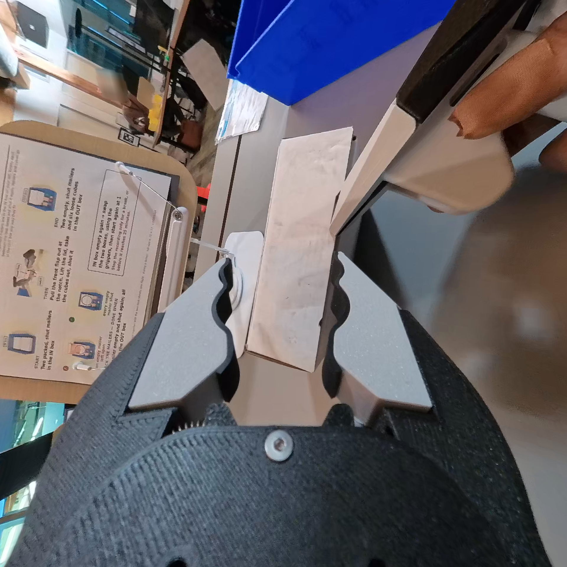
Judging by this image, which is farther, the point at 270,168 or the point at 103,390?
the point at 270,168

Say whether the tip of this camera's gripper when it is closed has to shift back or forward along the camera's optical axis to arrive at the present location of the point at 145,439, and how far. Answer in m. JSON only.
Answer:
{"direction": "back", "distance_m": 0.098}

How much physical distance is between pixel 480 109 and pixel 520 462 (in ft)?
0.597

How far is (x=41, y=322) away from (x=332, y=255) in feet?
1.195

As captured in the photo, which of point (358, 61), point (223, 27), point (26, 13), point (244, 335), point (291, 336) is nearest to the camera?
point (291, 336)

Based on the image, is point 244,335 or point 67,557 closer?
point 67,557

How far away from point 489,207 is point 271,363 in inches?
11.26

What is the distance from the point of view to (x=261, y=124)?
0.465 metres

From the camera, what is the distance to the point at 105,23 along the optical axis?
4.346 m

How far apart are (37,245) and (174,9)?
2.600m

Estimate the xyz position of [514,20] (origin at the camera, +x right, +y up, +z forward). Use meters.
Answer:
(0.078, 0.089, 0.081)

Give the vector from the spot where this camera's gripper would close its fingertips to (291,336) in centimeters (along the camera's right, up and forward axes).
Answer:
(0.5, -4.9, 0.4)

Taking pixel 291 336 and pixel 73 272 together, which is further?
pixel 73 272

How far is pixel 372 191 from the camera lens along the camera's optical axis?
123mm

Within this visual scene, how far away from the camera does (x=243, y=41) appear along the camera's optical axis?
0.335 m

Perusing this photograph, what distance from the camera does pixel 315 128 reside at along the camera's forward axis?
0.326 meters

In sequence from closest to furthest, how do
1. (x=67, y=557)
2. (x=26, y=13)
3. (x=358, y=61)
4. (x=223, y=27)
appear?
1. (x=67, y=557)
2. (x=358, y=61)
3. (x=223, y=27)
4. (x=26, y=13)

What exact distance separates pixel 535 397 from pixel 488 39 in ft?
0.562

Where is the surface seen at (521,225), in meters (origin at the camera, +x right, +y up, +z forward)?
(0.147, 0.036, 0.147)

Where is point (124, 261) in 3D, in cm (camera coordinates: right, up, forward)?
(-20.0, 2.8, 29.8)

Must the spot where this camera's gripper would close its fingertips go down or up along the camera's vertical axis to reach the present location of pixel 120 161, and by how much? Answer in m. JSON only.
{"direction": "up", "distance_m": 0.137}

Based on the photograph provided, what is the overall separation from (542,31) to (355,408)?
0.147 meters

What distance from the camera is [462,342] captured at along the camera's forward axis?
0.535ft

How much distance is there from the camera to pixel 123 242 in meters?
0.297

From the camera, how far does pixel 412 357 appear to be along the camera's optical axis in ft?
0.244

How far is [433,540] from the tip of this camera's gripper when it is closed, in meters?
0.129

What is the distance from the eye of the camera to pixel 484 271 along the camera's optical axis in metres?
0.159
